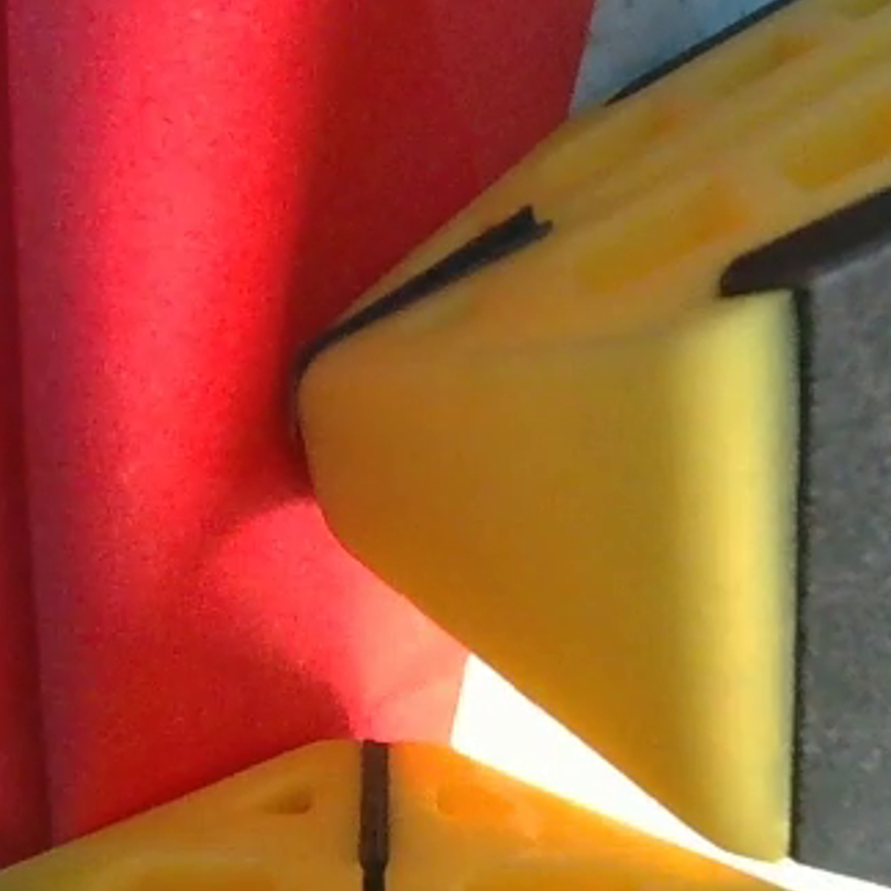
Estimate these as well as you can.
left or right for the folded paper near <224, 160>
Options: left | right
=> left
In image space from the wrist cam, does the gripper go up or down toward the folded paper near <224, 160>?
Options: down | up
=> up
